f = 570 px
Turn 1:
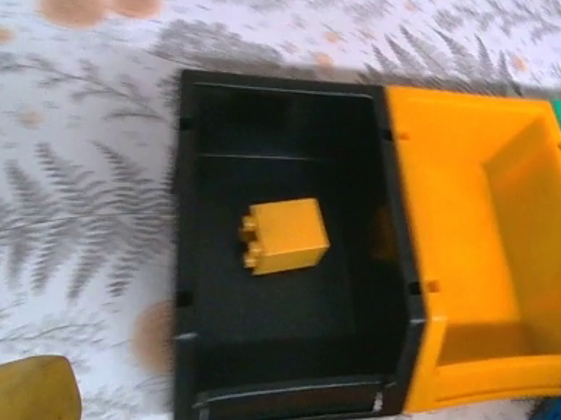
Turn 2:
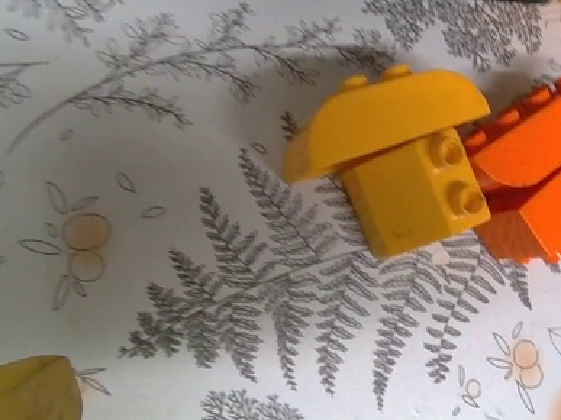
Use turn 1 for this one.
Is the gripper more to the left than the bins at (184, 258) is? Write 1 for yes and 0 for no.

0

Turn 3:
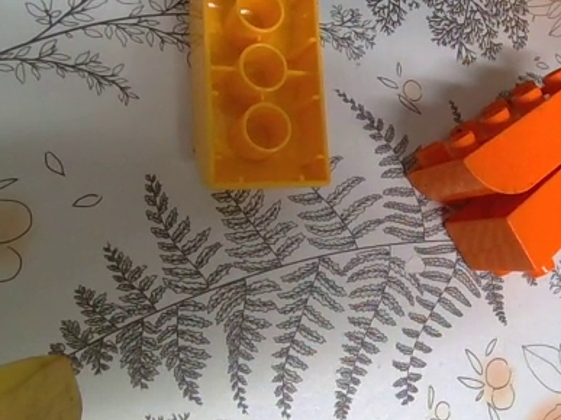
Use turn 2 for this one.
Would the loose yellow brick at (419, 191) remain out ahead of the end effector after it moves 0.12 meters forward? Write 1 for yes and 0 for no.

0

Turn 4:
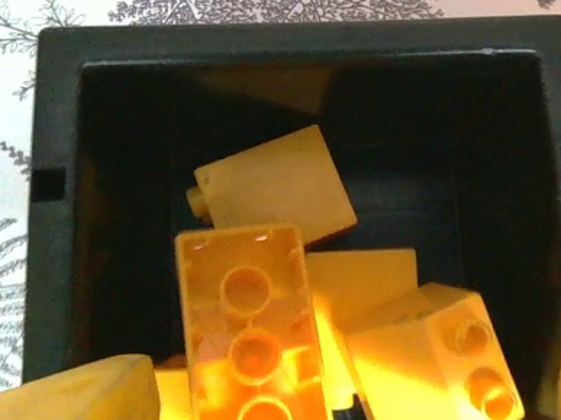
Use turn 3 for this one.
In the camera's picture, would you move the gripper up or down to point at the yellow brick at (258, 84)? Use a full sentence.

Seen from the hand camera, aiming at the yellow brick at (258, 84) calls for a shift up.

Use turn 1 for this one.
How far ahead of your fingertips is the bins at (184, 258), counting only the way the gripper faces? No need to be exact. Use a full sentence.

Along where the gripper points, the separation between its tips and the bins at (184, 258) is 0.14 meters.

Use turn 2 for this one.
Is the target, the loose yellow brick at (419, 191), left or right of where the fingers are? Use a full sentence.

For alignment with the loose yellow brick at (419, 191), the direction of travel is right.

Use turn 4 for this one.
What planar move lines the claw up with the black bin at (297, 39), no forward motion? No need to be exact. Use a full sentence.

To center the black bin at (297, 39) on the tool axis, the gripper moves 0.01 meters left and 0.04 meters up.

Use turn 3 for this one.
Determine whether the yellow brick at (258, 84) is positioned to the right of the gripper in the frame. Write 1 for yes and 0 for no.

0

